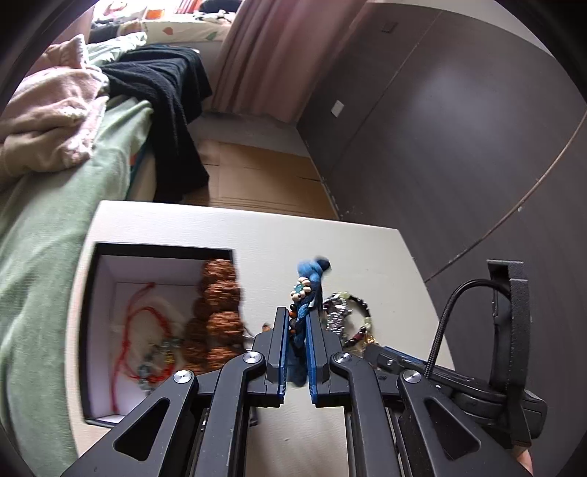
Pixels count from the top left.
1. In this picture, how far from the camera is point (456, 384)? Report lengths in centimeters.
around 8.8 centimeters
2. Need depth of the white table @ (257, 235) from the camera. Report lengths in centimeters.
around 24.1 centimeters
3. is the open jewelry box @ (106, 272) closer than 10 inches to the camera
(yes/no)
yes
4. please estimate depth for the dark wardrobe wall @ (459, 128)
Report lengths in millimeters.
around 487 millimeters
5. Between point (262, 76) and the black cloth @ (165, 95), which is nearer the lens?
the black cloth @ (165, 95)
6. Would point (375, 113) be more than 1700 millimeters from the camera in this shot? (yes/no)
no
